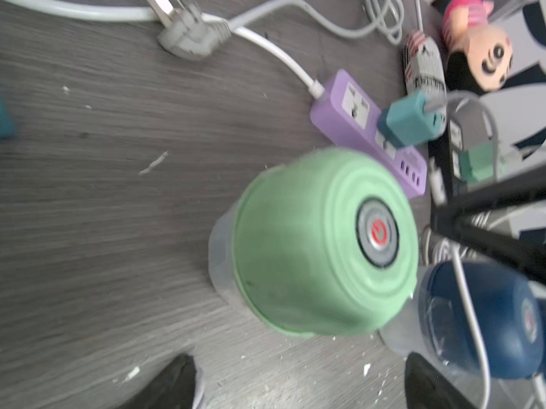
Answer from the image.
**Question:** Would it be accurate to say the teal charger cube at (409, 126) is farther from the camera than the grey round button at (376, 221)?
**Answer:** yes

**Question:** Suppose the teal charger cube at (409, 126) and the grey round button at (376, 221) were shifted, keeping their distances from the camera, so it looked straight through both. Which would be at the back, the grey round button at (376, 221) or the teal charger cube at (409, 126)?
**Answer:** the teal charger cube

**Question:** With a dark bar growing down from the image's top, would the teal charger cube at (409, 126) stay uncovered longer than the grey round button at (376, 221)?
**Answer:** no

